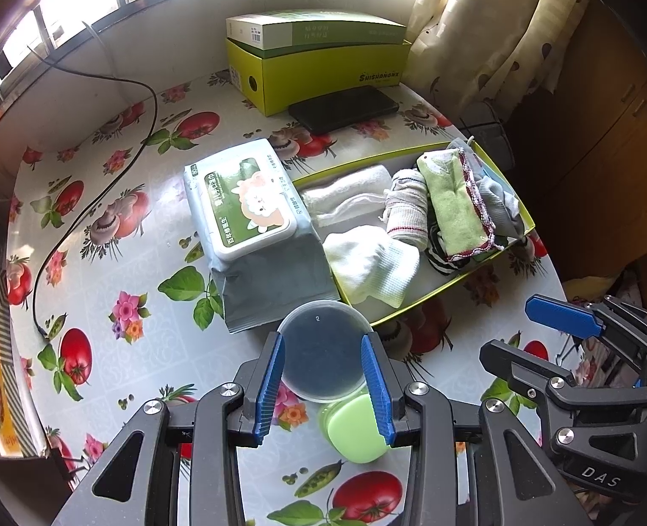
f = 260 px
Operator: Say which is more distant from the camera: the surface at (x=376, y=111) or the surface at (x=401, y=451).
Robot: the surface at (x=376, y=111)
Operator: Say which is more distant from the camera: the surface at (x=322, y=78) or the surface at (x=226, y=83).
Robot: the surface at (x=226, y=83)
Operator: Say which is more distant from the camera: the surface at (x=300, y=446) or the surface at (x=162, y=265).
Robot: the surface at (x=162, y=265)
Operator: What's the z-distance of the surface at (x=323, y=325) from the camera? No need to be exact. Don't use digits.
Robot: seven inches
Operator: Judging from the image, how far is the surface at (x=401, y=451) from the surface at (x=376, y=111)? No need to be exact. Don't use digits.
Robot: seventeen inches
